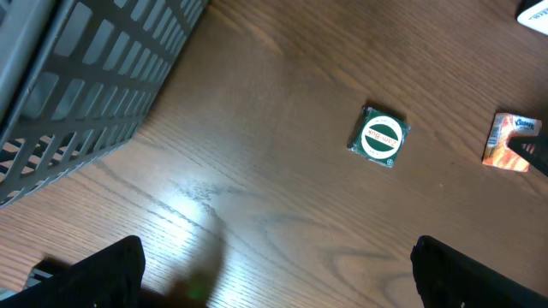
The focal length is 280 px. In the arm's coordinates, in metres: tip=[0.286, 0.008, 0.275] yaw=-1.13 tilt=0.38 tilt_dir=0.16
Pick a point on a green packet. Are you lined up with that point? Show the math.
Green packet: pixel (381, 132)
Where the gripper would land: (251, 160)
Offset right in the image ~ 0.167 m
Offset up in the image ~ 0.040 m
Image right, in the arm's axes = (cos(yaw), sin(yaw)) = (cos(-1.13), sin(-1.13)) = (0.427, -0.904)
Image up, in the arm's axes = (-sin(yaw), cos(yaw)) = (0.904, 0.427)
Move = offset right * image right + offset up * image up = 0.167 * (0.427, -0.904) + 0.040 * (0.904, 0.427) = (0.107, -0.134) m
Target = tip + move = (0.286, 0.008) + (0.107, -0.134) = (0.393, -0.126) m
Distance to move = sqrt(0.107**2 + (-0.134)**2) = 0.171 m
Lined up (within 0.02 m)? 0.171 >= 0.02, so no
